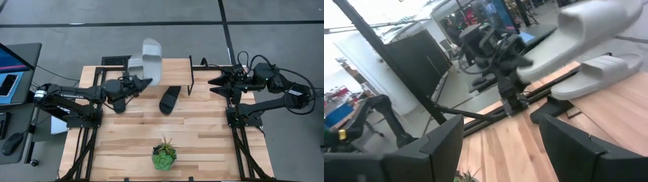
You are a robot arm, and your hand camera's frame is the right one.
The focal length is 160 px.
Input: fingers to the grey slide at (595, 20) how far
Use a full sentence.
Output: Right now, the grey slide at (595, 20) is 28.9 cm from the gripper tips.
